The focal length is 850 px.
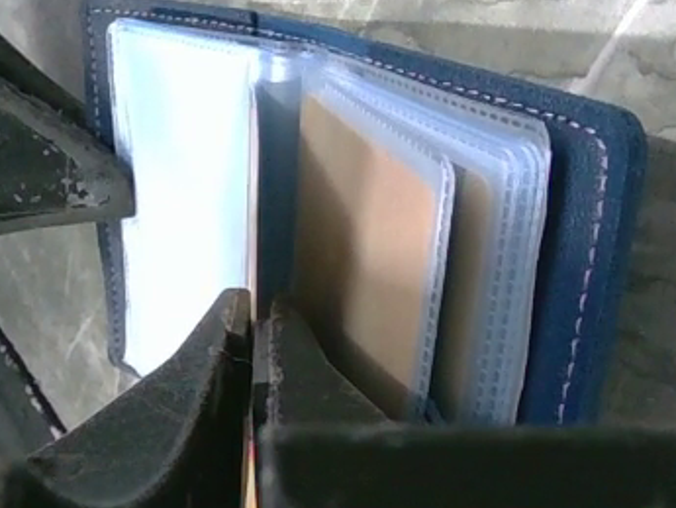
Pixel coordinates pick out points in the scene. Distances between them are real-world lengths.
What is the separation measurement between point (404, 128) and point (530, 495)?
95 millimetres

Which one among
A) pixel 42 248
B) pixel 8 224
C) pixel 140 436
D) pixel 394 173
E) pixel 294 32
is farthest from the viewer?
pixel 42 248

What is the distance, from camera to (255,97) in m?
0.160

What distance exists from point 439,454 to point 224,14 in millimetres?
154

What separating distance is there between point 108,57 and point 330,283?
0.093 meters

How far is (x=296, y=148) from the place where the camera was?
0.155 meters

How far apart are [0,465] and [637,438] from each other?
26 millimetres

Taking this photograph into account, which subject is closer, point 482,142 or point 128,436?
point 128,436

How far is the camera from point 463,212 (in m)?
0.113

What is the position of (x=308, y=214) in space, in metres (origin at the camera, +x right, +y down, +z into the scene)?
(-0.006, -0.007, 0.153)

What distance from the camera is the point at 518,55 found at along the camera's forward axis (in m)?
0.127

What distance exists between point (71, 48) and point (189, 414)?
196mm

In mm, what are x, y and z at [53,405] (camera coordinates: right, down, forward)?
(-111, 59, 330)

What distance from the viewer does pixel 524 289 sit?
10.8 cm

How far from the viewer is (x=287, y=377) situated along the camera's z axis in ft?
0.331

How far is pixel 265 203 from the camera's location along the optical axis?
16.0 centimetres

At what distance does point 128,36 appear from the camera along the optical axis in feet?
0.627

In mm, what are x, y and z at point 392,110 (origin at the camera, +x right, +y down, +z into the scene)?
(8, -22, 128)

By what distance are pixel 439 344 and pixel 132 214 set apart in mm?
117

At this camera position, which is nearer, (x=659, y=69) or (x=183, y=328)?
(x=659, y=69)

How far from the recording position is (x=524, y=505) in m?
0.033

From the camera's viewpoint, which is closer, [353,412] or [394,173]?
[353,412]

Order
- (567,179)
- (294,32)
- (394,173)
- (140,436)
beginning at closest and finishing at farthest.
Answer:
1. (140,436)
2. (567,179)
3. (394,173)
4. (294,32)
